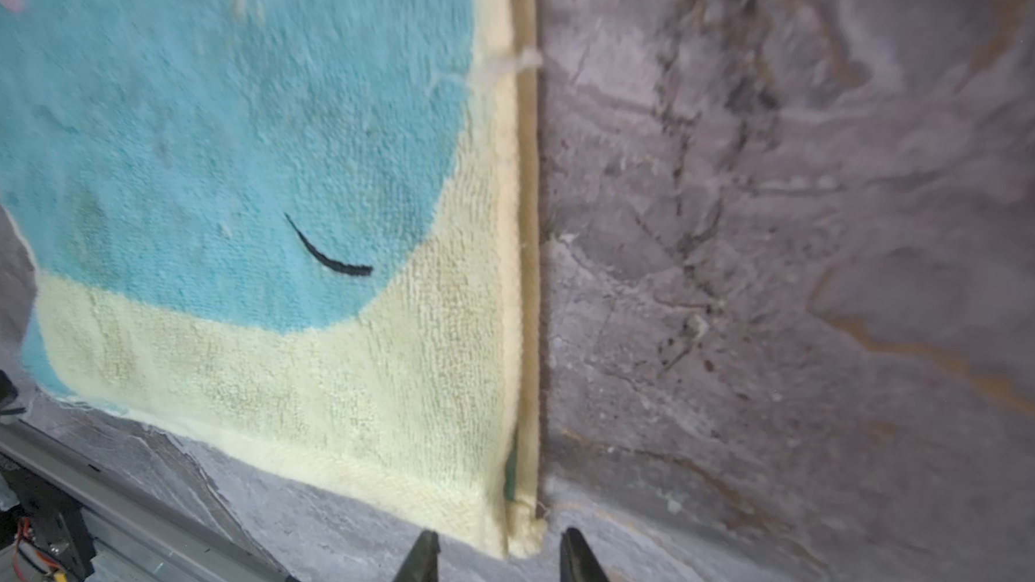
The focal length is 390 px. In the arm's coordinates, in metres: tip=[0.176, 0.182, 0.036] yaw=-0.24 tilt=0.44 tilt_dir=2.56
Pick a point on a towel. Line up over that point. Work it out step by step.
Towel: pixel (260, 161)
Going straight down, the gripper lands at: (516, 511)
Offset right in the image ≈ -0.067 m
Offset up in the image ≈ 0.084 m
Image right, in the arm's axes = (cos(yaw), sin(yaw)) = (cos(-0.24), sin(-0.24)) = (0.971, -0.238)
Image up, in the arm's axes = (-sin(yaw), cos(yaw)) = (0.238, 0.971)
Move = offset right × image right + offset up × image up = -0.067 × (0.971, -0.238) + 0.084 × (0.238, 0.971) = (-0.045, 0.098) m
New position = tip + move = (0.176, 0.182) + (-0.045, 0.098) = (0.131, 0.280) m
Length of the move = √((-0.045)² + 0.098²) = 0.108 m
Lined up before the move (within 0.02 m)? 0.108 ≥ 0.02, so no
